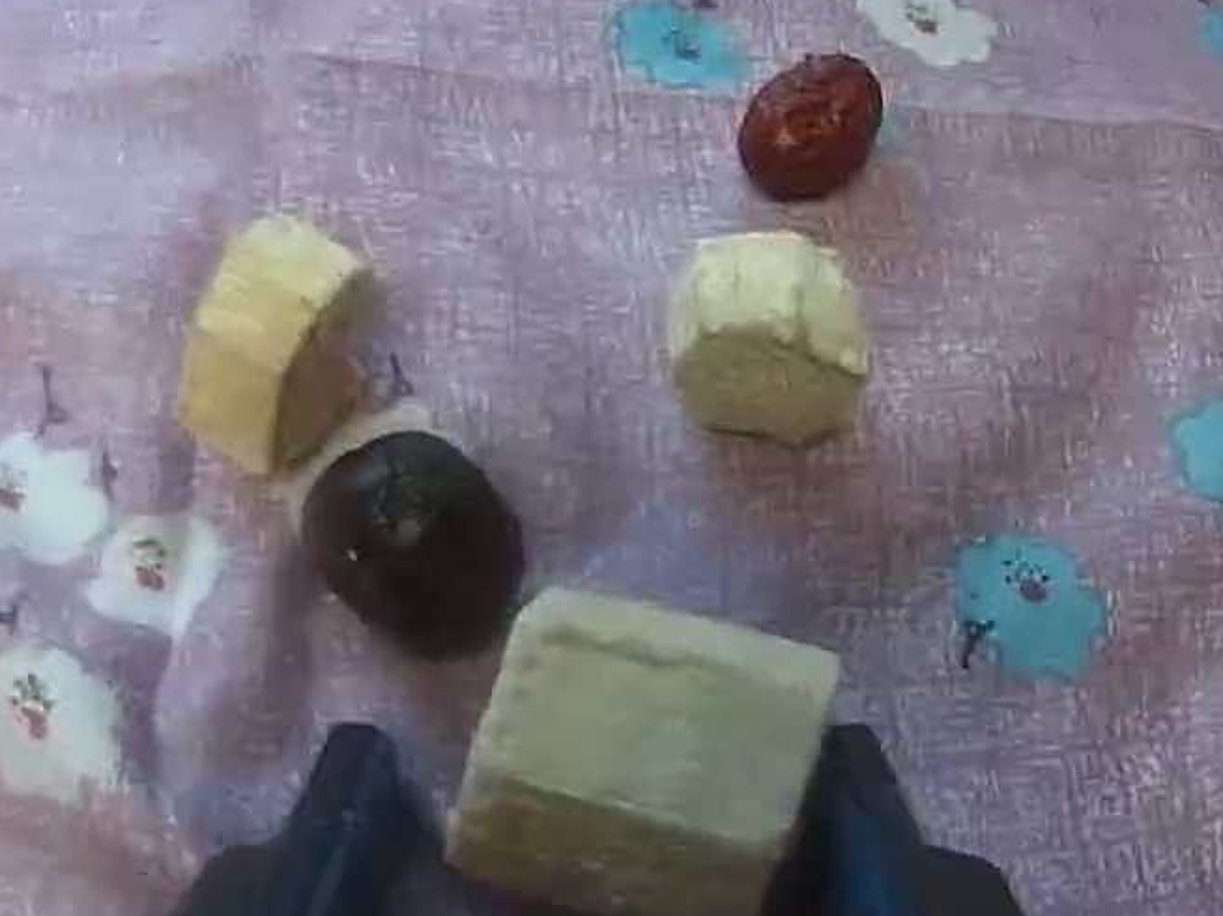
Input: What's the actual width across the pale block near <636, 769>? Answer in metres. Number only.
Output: 0.030
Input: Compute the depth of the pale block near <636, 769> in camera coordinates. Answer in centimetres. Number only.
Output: 10.0
